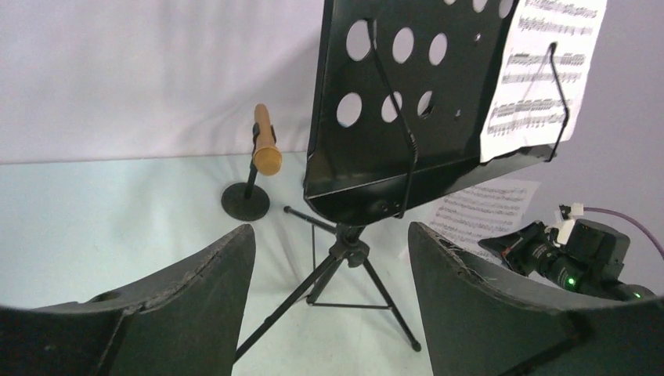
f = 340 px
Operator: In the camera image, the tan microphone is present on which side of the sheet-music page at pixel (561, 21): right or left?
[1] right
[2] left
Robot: 2
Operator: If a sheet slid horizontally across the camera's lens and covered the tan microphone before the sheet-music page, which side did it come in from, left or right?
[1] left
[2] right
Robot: 1
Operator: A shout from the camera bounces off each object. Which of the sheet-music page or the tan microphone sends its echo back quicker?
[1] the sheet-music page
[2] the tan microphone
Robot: 1
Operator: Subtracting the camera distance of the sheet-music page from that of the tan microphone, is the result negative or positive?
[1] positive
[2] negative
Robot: 1
